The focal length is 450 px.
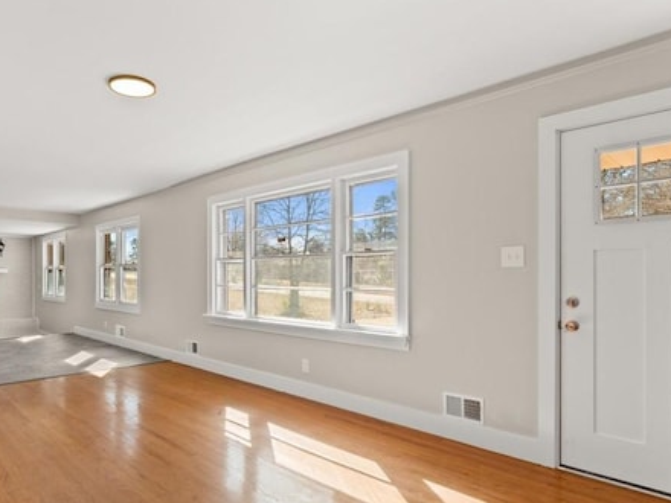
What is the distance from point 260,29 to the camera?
2209 mm

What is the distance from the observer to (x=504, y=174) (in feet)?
10.00

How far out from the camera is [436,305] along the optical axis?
3.28 metres

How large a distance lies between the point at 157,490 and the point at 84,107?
2.58 m

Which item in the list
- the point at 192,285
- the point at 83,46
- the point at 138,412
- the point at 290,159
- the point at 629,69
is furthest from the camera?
the point at 192,285

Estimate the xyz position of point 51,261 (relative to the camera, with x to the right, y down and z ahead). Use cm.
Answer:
(-662, 22, 958)

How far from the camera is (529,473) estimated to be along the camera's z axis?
264 centimetres

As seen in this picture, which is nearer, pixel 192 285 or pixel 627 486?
pixel 627 486

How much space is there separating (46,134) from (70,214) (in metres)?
4.95

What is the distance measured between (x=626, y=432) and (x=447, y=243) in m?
1.46

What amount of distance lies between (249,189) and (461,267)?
2.44 metres

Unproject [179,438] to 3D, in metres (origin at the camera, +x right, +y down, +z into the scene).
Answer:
(-1.10, 1.31, 2.93)

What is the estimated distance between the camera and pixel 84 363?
17.3 feet

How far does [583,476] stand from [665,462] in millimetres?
387

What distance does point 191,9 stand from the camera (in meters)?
2.00

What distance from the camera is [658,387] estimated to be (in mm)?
2495

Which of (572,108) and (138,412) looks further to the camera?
(138,412)

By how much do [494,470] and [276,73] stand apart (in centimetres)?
264

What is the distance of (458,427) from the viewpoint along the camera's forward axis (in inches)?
122

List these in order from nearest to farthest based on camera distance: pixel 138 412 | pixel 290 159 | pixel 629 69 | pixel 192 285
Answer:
pixel 629 69 → pixel 138 412 → pixel 290 159 → pixel 192 285

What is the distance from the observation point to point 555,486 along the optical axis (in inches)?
97.8

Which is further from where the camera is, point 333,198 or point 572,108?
point 333,198

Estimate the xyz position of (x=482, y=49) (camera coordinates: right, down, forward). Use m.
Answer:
(0.75, -1.06, 2.56)
